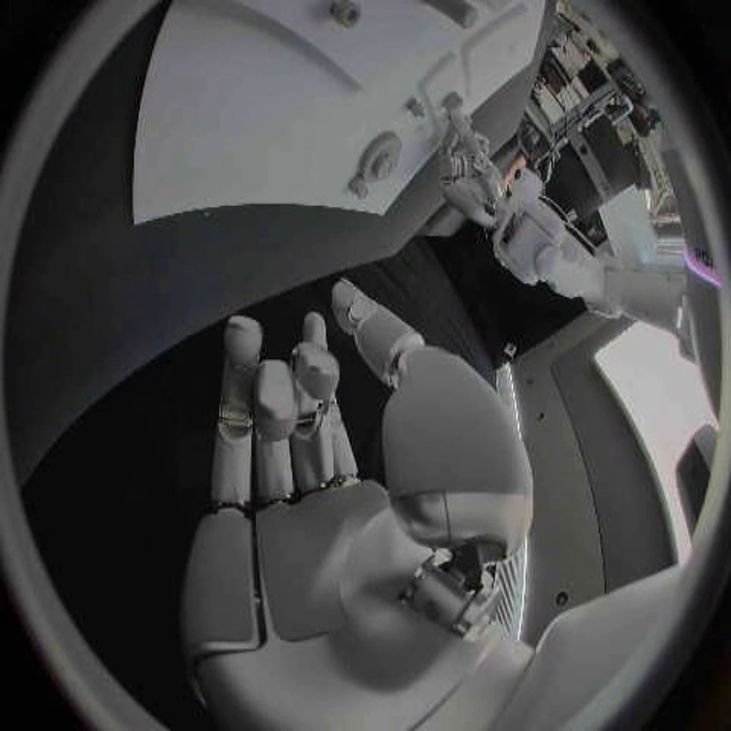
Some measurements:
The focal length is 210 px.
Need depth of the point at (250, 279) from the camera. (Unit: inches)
9.6 in.
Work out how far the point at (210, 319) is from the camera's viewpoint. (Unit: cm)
23.1 cm.
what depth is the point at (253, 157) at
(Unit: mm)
110 mm.
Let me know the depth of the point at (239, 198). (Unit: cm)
13.0 cm.
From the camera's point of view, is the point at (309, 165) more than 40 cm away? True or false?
False.
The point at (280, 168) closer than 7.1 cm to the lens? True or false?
False.
